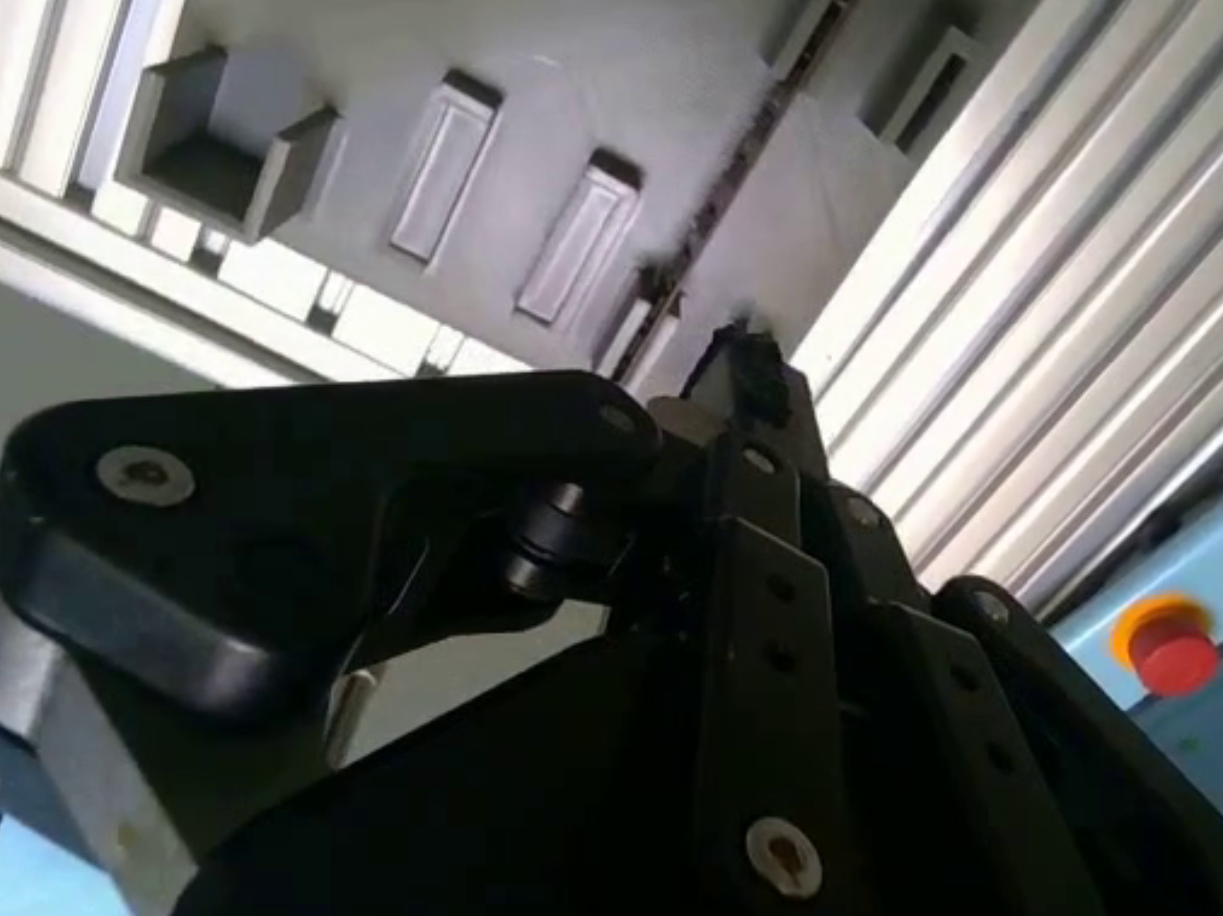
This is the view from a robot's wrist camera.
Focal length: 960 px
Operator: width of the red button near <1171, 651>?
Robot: 2.7 centimetres
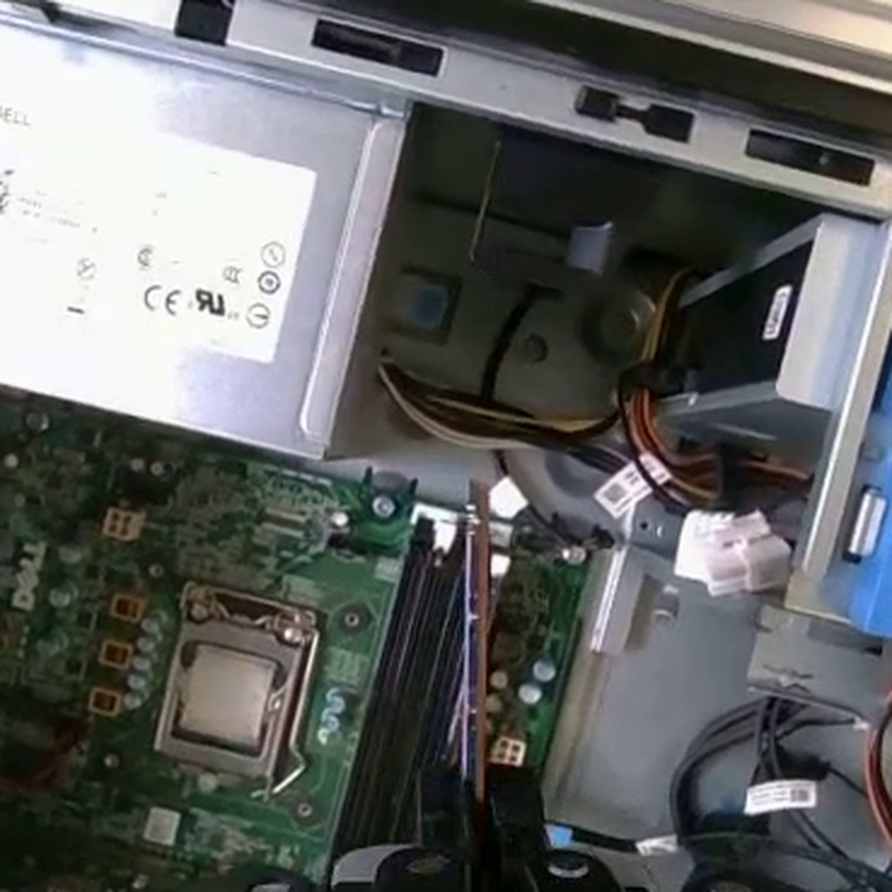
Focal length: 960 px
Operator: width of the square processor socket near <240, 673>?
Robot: 5.1 centimetres
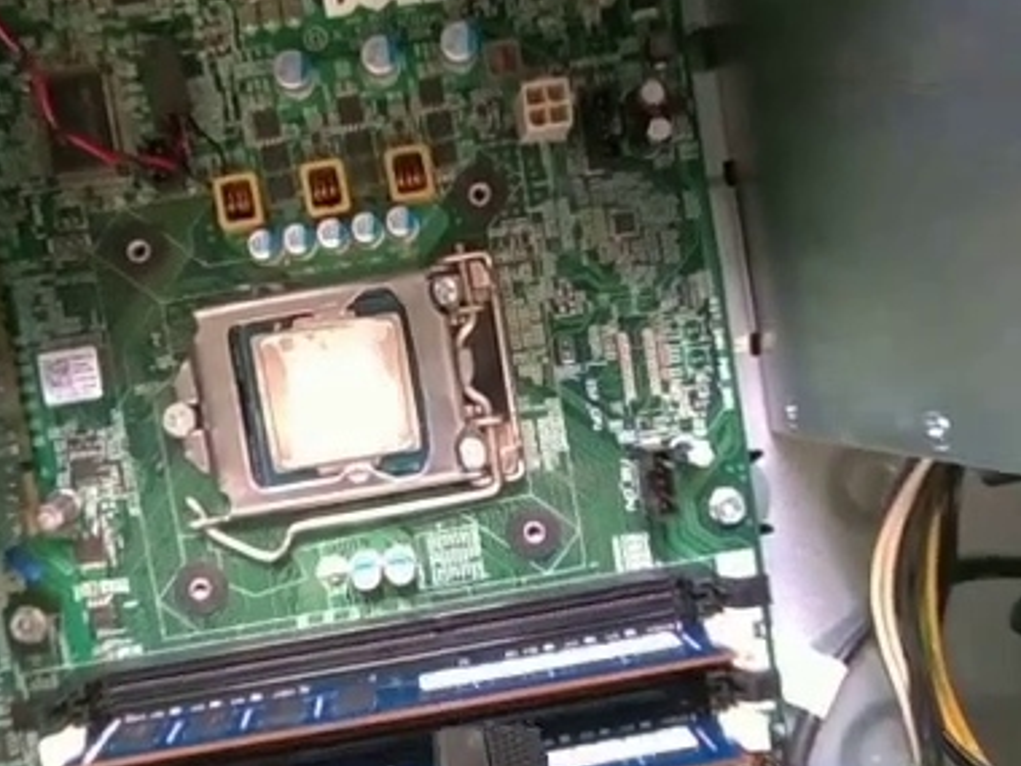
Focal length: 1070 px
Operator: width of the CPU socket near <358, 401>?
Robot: 5.1 centimetres
